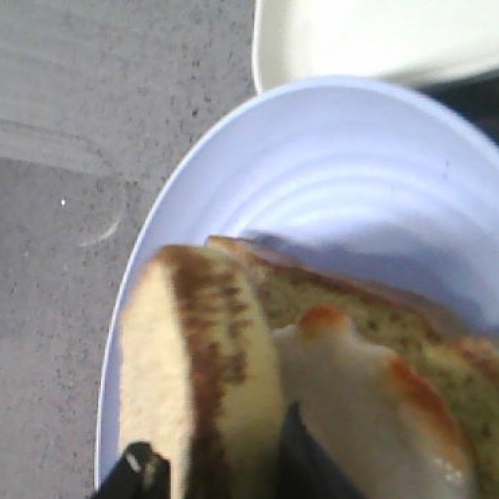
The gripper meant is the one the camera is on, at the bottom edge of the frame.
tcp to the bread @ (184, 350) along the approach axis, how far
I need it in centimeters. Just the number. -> 0.8
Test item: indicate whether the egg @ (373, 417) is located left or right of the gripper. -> right
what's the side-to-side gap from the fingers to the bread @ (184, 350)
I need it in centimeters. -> left 0.7
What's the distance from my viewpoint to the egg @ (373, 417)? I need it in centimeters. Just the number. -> 13.8
